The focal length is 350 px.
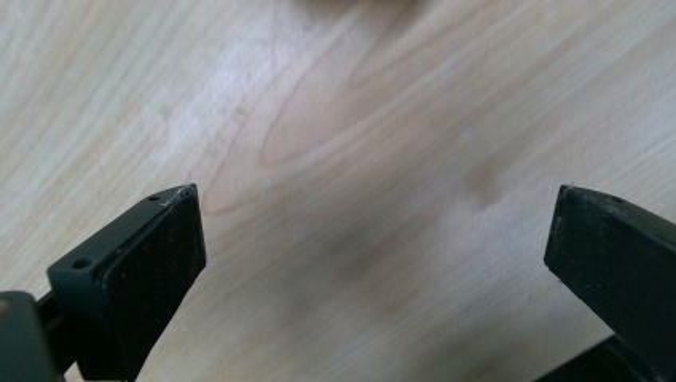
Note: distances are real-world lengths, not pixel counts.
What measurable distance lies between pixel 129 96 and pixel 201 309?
0.08 m

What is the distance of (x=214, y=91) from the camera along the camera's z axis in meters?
0.11

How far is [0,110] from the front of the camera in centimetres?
12.2

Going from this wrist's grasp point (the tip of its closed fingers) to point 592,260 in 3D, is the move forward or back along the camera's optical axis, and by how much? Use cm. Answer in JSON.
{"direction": "back", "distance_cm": 3.9}

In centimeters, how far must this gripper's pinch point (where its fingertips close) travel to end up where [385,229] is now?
1.3

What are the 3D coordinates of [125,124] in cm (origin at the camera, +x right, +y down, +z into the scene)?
(-7.4, -2.3, 11.9)

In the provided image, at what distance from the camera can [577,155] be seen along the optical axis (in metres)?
0.11

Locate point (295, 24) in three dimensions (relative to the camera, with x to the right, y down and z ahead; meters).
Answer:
(-0.013, -0.052, 0.107)

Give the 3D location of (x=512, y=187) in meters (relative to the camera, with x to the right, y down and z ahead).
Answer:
(0.058, -0.001, 0.115)

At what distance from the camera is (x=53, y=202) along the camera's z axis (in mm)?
131

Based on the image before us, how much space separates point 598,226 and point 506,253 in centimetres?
5.1

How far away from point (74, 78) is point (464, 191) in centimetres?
13.8

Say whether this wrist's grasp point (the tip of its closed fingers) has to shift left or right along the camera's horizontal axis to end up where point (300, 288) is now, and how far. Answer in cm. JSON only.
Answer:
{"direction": "left", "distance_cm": 2.4}

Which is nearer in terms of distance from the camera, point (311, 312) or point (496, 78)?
point (496, 78)

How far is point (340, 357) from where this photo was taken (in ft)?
0.45

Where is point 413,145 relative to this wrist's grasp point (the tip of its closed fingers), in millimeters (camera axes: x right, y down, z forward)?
(15, -22, 0)

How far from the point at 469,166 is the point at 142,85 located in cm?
11.2

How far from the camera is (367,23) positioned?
0.11 meters

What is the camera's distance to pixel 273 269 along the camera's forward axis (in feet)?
0.43

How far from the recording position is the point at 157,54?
11.2 cm

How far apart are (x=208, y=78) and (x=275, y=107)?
0.078 ft

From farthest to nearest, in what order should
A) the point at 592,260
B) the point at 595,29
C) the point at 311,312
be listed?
1. the point at 311,312
2. the point at 595,29
3. the point at 592,260

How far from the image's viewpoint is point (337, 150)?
0.380ft

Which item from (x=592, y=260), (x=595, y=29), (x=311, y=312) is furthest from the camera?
(x=311, y=312)

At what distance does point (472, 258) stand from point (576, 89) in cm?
6.3

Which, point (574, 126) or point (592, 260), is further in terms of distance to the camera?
point (574, 126)
